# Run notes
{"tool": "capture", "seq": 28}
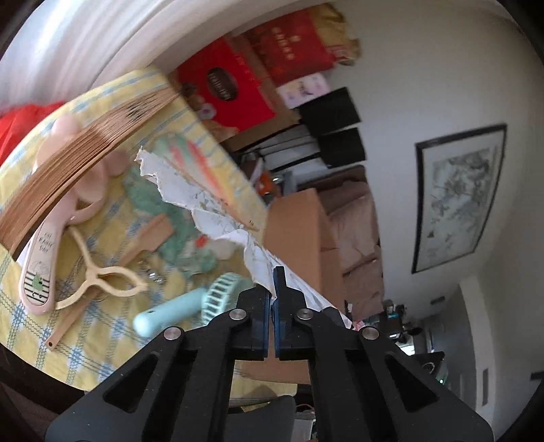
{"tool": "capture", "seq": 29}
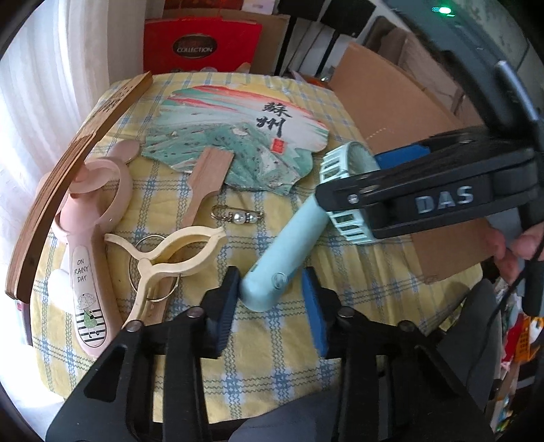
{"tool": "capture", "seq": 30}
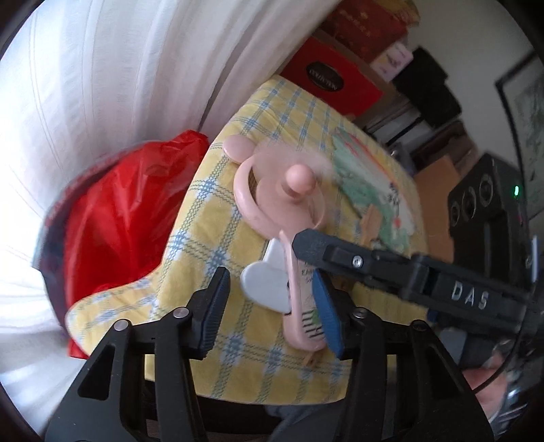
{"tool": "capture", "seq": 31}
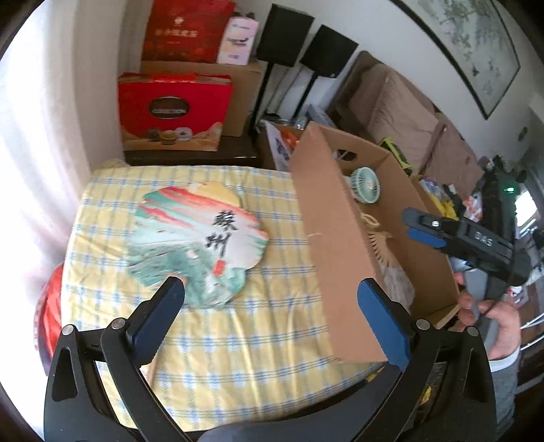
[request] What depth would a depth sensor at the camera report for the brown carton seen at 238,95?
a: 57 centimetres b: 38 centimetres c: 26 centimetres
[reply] a
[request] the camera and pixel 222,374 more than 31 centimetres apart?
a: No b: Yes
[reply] a
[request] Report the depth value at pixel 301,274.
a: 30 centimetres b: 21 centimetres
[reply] a
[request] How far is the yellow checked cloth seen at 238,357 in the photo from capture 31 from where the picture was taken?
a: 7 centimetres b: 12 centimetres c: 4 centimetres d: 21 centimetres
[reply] d
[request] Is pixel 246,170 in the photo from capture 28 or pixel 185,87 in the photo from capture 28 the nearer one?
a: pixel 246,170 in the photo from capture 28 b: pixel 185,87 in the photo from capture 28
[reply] b
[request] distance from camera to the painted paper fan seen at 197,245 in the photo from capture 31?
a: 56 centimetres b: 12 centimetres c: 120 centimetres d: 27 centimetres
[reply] d
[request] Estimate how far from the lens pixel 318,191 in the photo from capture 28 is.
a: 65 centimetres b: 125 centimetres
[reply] b
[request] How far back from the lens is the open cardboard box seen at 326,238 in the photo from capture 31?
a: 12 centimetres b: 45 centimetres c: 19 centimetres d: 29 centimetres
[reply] d
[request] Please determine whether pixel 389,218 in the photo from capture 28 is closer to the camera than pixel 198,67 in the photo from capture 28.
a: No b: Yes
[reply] a
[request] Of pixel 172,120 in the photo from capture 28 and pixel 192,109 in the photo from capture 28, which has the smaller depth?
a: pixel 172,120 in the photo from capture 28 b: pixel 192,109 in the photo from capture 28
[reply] a
